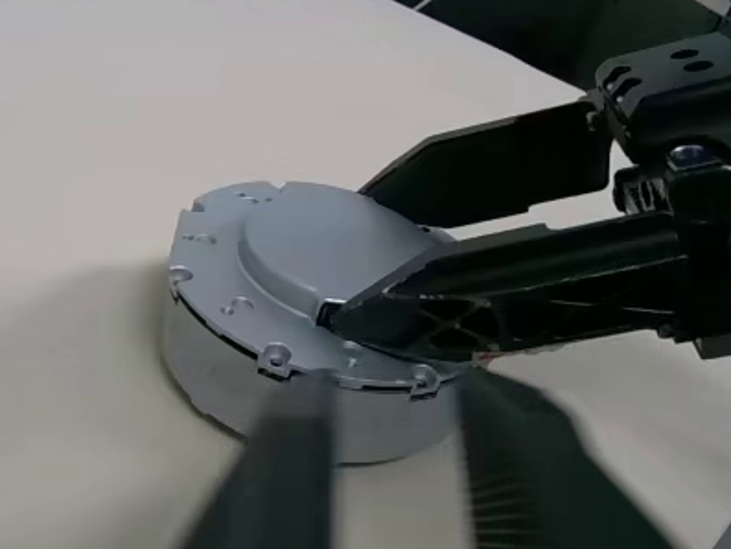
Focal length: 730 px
The depth of the housing at <231, 369> is 0.167 meters.
Measured from the camera, the spot at <429, 304> is 0.151 meters away.
The estimated depth of the spot at <286, 212> from the camera is 0.200 meters.
Along the camera's viewing axis, the spot at <656, 314> is 0.150 meters out.
The scene depth at the spot at <85, 277> is 0.225 meters.
Weighing the spot at <275, 227> against the spot at <709, 435> for camera distance, the nearer is the spot at <275, 227>.
